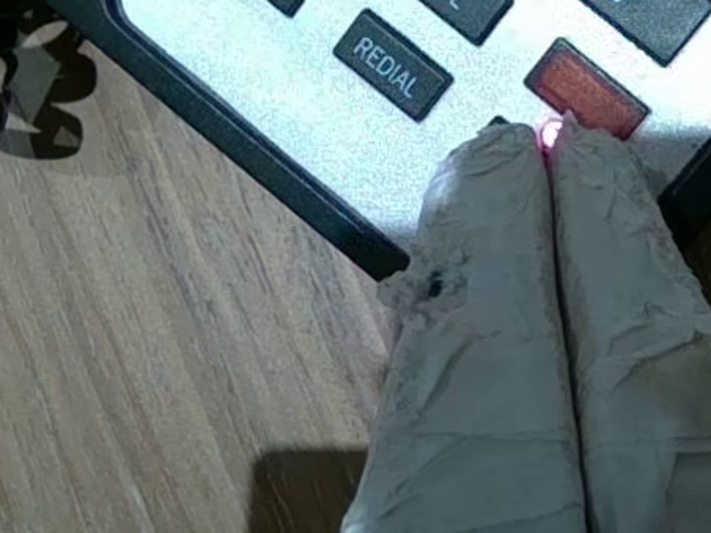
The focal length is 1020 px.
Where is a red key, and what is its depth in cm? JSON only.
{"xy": [573, 87], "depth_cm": 13.0}
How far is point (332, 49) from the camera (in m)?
0.134
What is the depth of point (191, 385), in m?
0.172
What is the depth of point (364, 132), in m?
0.135
